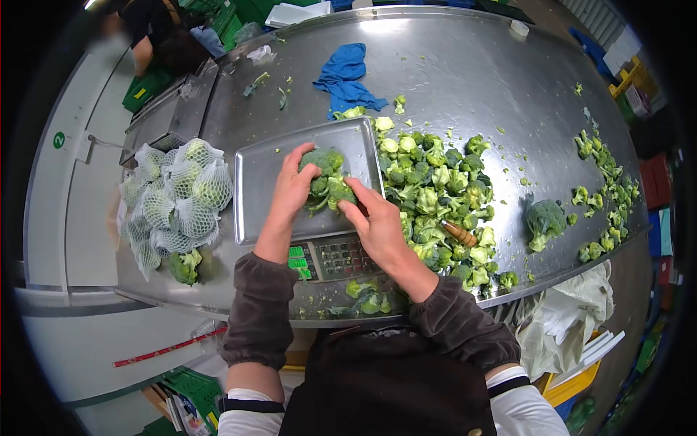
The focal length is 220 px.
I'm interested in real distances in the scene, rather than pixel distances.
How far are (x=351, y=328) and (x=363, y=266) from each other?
14.3 centimetres

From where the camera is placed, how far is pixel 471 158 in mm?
460

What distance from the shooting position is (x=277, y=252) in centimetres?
31.1

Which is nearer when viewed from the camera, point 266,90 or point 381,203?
point 381,203

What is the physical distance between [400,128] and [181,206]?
639 mm

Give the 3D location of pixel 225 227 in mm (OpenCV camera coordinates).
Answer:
(-373, 27, 600)

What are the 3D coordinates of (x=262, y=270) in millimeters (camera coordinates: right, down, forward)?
(-119, 71, 286)

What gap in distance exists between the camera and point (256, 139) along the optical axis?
2.037 ft

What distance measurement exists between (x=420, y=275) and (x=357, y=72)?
0.605m

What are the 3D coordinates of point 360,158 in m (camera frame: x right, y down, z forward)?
(0.023, -0.124, 0.449)

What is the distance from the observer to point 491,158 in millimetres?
493

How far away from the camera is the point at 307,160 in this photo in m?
0.359

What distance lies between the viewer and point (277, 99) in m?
0.629

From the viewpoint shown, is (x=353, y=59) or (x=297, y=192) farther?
(x=353, y=59)

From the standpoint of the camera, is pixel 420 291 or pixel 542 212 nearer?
pixel 420 291

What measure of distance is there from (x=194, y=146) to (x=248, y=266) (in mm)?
507

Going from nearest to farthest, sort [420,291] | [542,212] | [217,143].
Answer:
[420,291]
[542,212]
[217,143]

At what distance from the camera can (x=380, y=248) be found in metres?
0.300

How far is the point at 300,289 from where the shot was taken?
542 millimetres

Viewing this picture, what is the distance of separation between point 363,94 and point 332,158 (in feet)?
1.085

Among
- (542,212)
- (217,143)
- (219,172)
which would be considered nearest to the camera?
(542,212)

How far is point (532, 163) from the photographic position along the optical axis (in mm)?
463

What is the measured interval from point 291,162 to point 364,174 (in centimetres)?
16.1
